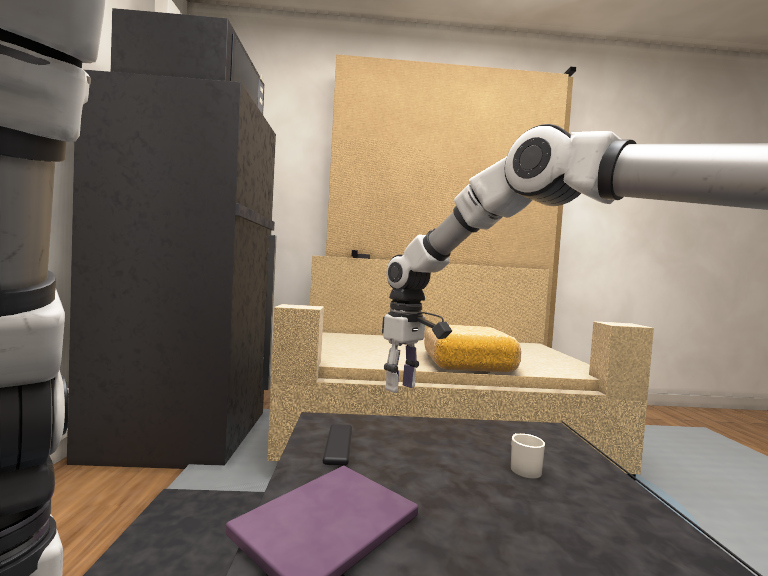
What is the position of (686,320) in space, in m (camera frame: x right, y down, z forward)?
(2.280, 0.245, 2.885)

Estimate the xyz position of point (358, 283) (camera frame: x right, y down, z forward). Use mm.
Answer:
(-164, -29, 2465)

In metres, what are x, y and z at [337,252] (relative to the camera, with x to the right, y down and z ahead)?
(-0.304, -0.232, 2.500)

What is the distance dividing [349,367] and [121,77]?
58.57 inches

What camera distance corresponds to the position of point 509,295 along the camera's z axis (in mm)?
2512

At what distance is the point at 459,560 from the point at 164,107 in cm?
180.5

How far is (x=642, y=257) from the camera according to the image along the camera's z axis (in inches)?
112.10

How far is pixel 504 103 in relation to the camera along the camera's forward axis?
2502 millimetres

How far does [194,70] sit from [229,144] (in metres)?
0.34

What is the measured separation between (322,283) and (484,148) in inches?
54.25

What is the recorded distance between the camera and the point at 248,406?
192.6 centimetres

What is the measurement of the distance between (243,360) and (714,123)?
11.864 feet

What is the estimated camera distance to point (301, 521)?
0.64 meters

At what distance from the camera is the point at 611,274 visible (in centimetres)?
284.3

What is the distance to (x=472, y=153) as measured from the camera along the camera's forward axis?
2.51 metres

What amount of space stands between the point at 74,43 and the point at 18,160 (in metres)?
0.06

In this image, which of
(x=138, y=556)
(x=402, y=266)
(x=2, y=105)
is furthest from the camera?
(x=138, y=556)

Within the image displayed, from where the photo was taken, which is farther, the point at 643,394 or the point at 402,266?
the point at 643,394

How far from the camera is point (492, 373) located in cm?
162.8

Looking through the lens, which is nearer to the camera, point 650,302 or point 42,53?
point 42,53

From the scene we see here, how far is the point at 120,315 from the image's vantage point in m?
1.58

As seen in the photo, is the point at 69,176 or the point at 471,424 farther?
the point at 69,176

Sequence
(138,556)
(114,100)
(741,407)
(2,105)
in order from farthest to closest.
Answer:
(741,407) → (114,100) → (138,556) → (2,105)
